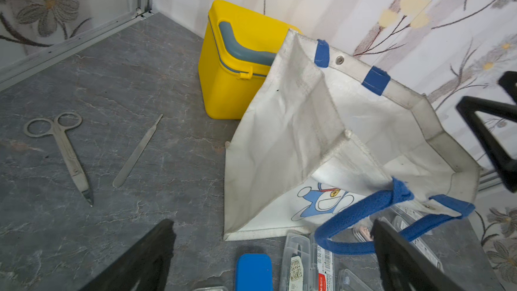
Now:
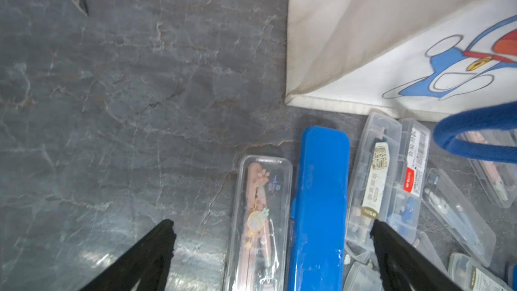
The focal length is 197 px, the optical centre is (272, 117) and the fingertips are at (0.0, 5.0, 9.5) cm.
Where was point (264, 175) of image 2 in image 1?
out of view
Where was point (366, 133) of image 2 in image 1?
[285, 251]
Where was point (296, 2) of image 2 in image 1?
[229, 170]
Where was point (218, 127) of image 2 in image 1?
[173, 270]
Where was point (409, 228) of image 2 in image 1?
out of view
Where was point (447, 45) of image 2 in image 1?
[306, 191]
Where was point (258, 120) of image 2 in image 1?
[204, 257]
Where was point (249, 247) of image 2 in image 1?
out of view
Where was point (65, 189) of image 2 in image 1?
out of view
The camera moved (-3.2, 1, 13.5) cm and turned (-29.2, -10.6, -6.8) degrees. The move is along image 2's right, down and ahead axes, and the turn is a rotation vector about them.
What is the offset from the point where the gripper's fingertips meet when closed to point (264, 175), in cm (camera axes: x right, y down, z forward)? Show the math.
Match in image 1: out of view, so can't triangulate
Depth by eye: about 16.3 cm
Right of the camera: about -0.7 cm
Down from the camera: about 4.5 cm
From the fingertips = (right, down, depth) - fingertips = (-0.7, 4.5, 16.3) - (0.0, 5.0, 9.5) = (-0.7, -0.5, 6.8) cm
Between the fingers? no
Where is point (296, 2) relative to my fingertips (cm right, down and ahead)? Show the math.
Match in image 1: (229, 170)
Lens distortion: small, but non-square pixels can throw off triangulation
Depth by eye: about 19.6 cm
Right of the camera: about 2.3 cm
Down from the camera: about -10.7 cm
From the fingertips = (right, down, depth) - fingertips = (2.3, -10.7, 19.6) - (0.0, 5.0, 9.5) = (2.3, -15.7, 10.1) cm
Between the fingers? no
